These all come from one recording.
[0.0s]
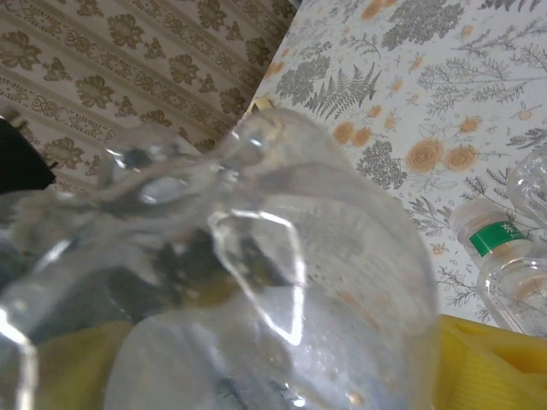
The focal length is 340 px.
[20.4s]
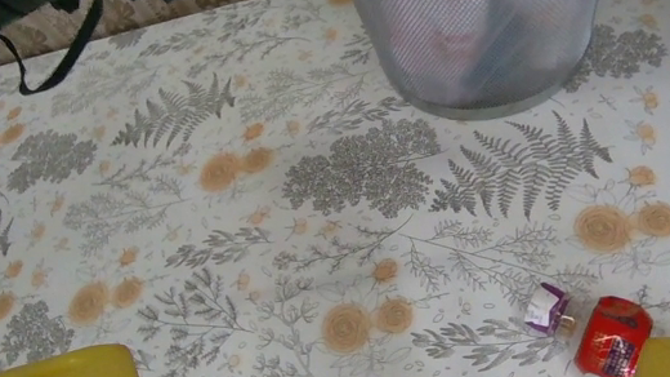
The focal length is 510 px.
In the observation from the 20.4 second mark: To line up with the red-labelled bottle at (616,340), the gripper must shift right.
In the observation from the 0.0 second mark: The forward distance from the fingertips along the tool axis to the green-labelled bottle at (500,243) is 13.6 cm.
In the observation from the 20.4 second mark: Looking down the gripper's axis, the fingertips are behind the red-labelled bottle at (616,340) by 15.8 cm.
